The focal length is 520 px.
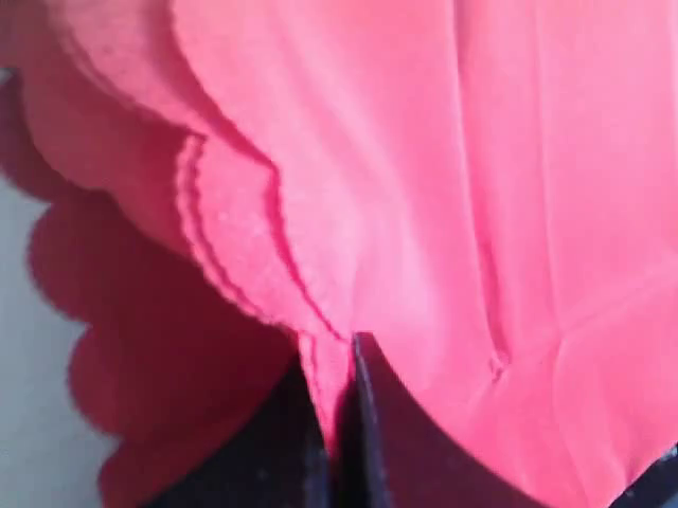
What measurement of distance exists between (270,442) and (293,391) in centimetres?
1.5

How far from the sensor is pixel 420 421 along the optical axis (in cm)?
8.0

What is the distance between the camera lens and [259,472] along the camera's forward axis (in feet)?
0.215

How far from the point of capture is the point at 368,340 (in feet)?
0.364

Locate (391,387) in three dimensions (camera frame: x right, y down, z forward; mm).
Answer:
(9, 27, 90)

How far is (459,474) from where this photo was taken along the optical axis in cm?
6.6

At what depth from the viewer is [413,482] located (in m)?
0.064

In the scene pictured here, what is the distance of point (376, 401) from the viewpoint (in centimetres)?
8.5

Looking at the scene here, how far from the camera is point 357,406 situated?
88 mm

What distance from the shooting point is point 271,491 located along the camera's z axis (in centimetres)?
6.1

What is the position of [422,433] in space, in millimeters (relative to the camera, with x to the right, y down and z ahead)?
(12, 30, 77)

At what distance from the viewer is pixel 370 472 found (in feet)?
0.223

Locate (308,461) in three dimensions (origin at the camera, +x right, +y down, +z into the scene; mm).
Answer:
(-4, 30, 68)
